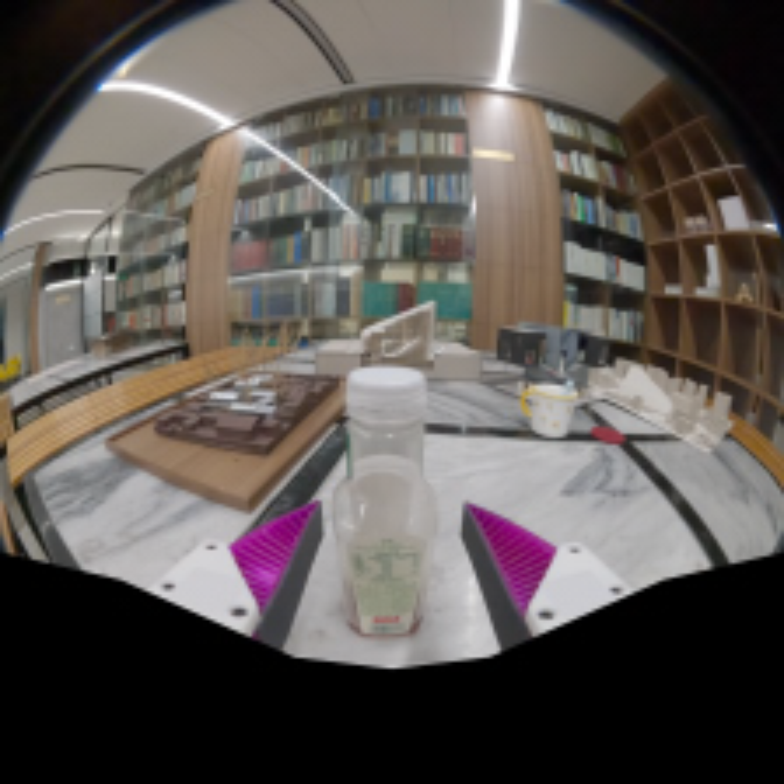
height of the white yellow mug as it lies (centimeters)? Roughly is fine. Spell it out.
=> nine centimetres
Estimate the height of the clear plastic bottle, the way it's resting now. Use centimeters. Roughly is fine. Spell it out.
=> twenty-one centimetres
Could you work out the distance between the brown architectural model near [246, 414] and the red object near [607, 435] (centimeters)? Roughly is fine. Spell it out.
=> seventy-four centimetres
